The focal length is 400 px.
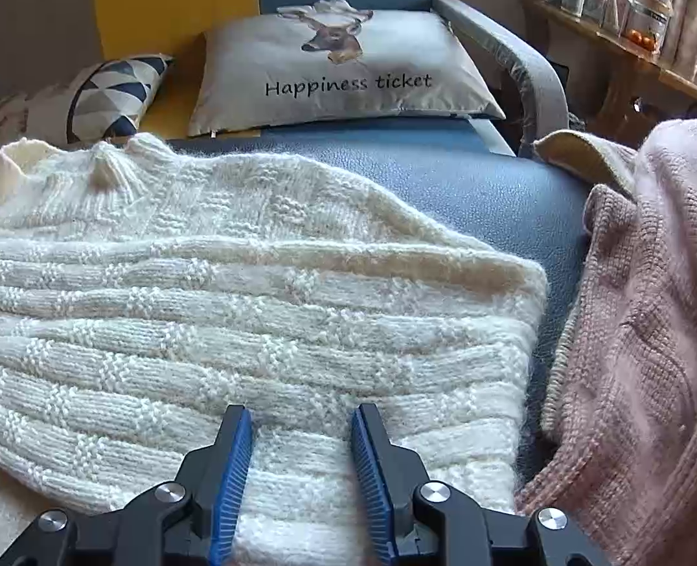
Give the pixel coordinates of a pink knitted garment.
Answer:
(694, 349)

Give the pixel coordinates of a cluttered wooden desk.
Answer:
[641,62]

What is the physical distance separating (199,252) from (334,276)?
6.0 centimetres

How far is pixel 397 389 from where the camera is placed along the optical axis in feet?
0.411

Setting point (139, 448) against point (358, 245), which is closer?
point (139, 448)

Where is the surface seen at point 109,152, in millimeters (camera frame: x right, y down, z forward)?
(-149, -87, 211)

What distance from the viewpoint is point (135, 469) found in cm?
10.3

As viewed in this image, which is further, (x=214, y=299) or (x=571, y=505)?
(x=214, y=299)

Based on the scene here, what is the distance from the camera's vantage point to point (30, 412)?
109 mm

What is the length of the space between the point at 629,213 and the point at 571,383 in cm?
10.7

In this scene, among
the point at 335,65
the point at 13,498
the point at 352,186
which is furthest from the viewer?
the point at 335,65

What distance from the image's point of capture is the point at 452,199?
0.211 m

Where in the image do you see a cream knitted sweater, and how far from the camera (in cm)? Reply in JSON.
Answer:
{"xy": [174, 298], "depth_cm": 14.7}

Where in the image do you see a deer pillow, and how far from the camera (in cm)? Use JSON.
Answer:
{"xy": [344, 70], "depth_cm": 60.0}

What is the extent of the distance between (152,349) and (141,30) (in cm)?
90.2

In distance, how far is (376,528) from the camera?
0.077 meters

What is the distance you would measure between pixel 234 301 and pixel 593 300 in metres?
0.158

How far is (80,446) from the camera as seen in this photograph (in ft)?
0.344

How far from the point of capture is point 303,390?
4.98 inches

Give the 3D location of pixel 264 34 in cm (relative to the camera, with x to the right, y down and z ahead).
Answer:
(-13.6, -45.7, 61.5)

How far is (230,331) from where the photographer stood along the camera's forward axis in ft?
0.458
